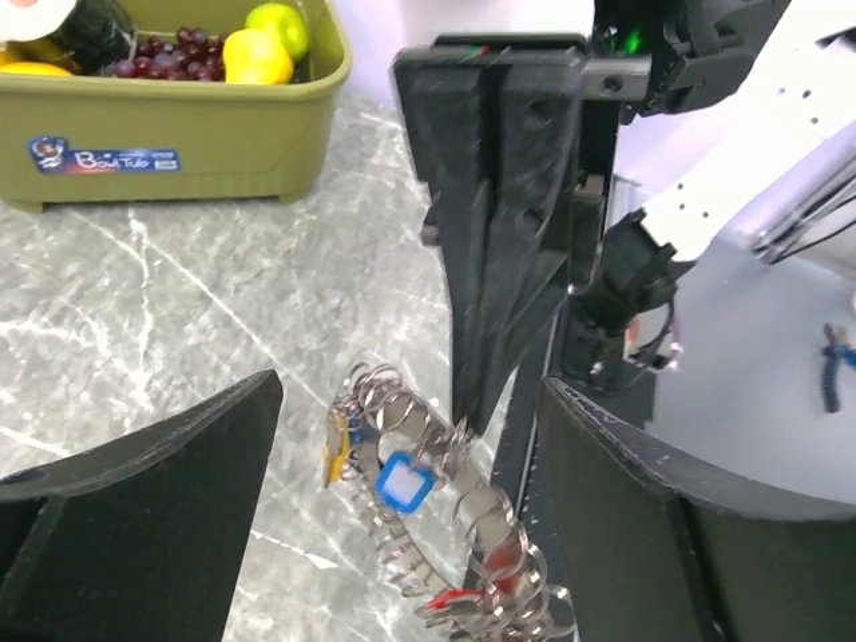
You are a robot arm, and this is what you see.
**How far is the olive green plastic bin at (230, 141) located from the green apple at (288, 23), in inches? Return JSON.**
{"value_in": 8}

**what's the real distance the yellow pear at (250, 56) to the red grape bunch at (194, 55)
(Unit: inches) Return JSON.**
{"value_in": 4}

